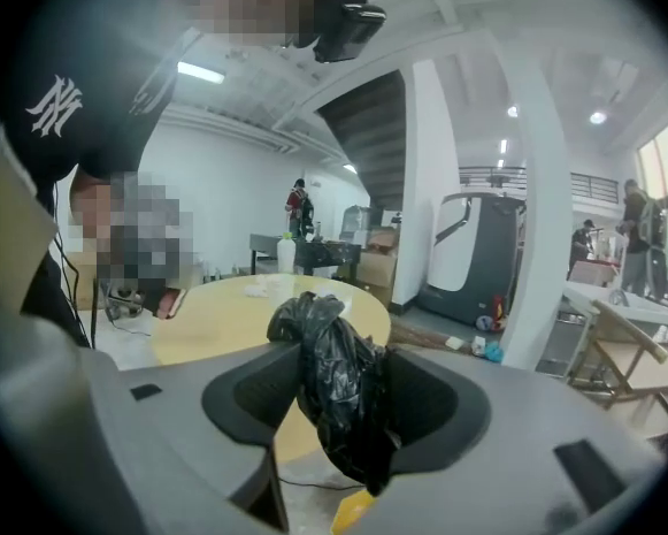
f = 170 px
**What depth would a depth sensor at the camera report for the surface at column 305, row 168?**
3.37 meters

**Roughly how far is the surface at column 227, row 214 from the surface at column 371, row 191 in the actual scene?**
2.59 meters

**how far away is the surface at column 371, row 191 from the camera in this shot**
3.04 meters

